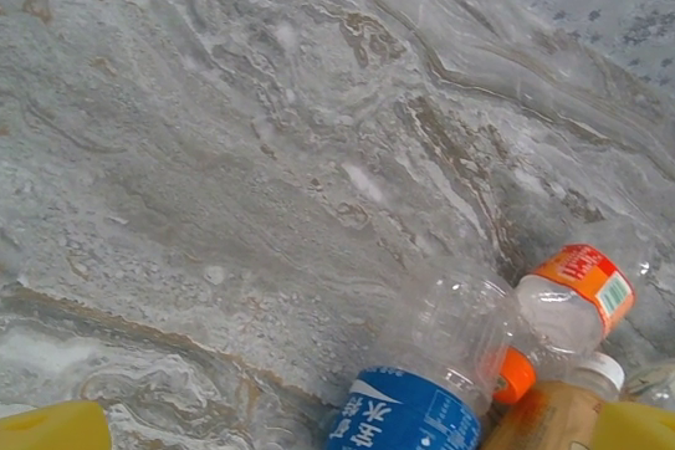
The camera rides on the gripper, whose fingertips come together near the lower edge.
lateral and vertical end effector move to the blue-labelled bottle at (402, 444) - Right 2 cm and down 9 cm
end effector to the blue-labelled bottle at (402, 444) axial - 8 cm
